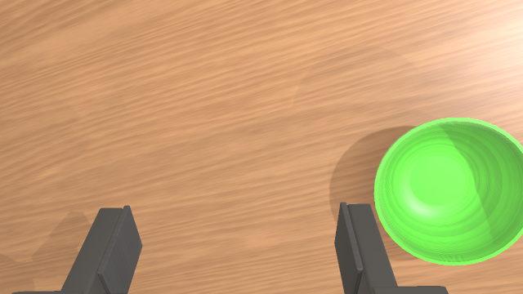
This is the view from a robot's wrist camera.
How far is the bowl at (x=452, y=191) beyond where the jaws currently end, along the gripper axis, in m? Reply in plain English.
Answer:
The fingertips would draw level with the bowl at (x=452, y=191) after a forward move of 0.184 m.
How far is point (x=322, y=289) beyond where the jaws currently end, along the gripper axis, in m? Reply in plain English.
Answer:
The fingertips would draw level with point (x=322, y=289) after a forward move of 0.151 m.
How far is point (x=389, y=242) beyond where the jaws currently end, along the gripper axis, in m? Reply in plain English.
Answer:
The fingertips would draw level with point (x=389, y=242) after a forward move of 0.169 m.
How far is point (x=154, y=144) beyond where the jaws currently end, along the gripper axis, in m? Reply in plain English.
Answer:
The fingertips would draw level with point (x=154, y=144) after a forward move of 0.256 m.
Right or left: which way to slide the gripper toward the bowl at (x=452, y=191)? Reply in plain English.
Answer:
Compared with the jaws, the bowl at (x=452, y=191) is off to the right.
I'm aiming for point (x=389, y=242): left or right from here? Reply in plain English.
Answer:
With the gripper as reference, point (x=389, y=242) sits to the right.
